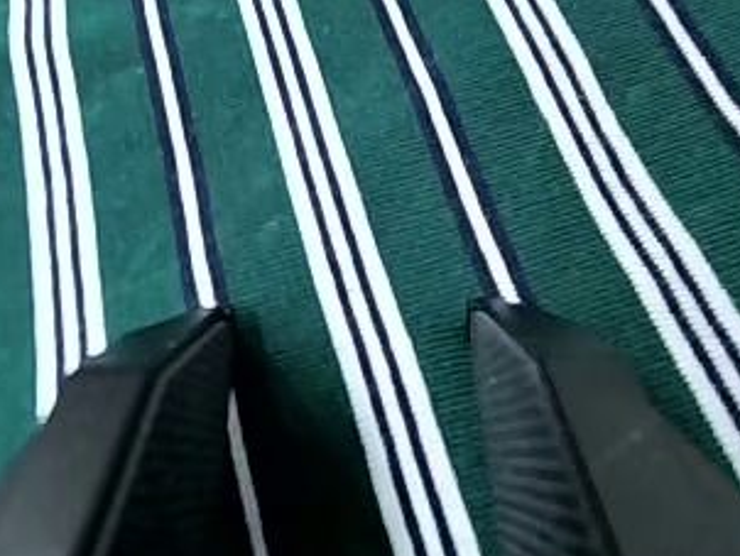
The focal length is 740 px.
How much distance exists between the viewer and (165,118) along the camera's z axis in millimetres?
121

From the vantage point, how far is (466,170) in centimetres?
11.1

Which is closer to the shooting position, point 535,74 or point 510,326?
point 510,326

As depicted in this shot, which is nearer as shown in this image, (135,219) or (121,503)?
(121,503)

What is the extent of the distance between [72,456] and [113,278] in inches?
1.89

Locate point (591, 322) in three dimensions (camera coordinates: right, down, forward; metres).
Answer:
(0.030, 0.006, 0.100)

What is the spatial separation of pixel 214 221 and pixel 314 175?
0.02 m

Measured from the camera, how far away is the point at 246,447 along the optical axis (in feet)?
0.33

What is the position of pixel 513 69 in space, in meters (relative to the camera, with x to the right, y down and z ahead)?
(0.023, -0.033, 0.117)

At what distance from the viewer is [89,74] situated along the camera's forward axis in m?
0.13

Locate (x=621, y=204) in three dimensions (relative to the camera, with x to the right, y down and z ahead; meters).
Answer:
(0.036, -0.011, 0.106)

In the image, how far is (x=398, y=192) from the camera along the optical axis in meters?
0.11

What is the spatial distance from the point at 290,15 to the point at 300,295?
5.3cm

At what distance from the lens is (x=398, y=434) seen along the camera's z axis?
97 millimetres

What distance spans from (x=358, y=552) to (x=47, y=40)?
0.10 metres

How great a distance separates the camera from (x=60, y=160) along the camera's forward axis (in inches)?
4.70

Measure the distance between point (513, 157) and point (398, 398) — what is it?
0.04m

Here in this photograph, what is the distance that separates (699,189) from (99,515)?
0.289ft

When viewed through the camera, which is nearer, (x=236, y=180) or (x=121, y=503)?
(x=121, y=503)

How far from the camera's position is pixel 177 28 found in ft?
0.42

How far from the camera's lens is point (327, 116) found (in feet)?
0.39
